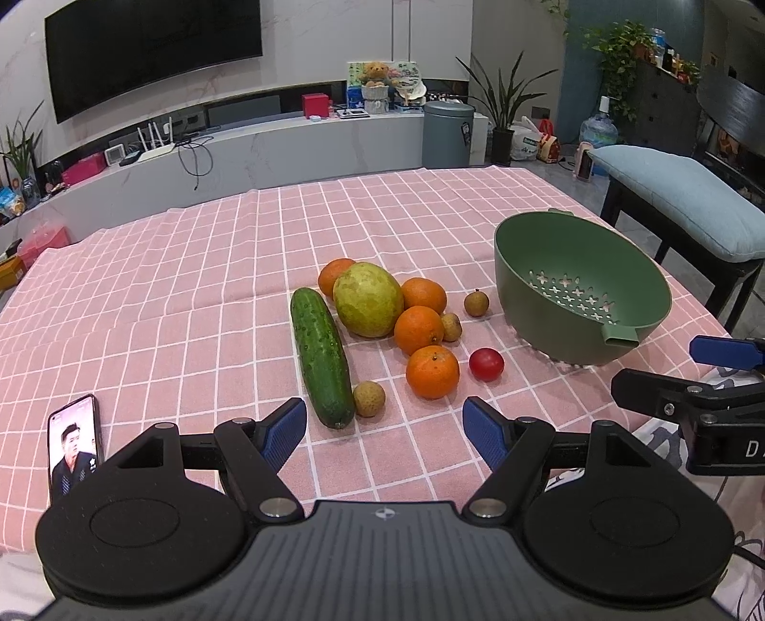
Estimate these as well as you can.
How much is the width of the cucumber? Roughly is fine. Approximately 4 cm.
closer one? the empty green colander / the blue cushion The empty green colander.
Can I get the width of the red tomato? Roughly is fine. Approximately 3 cm.
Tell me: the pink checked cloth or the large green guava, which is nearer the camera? The large green guava.
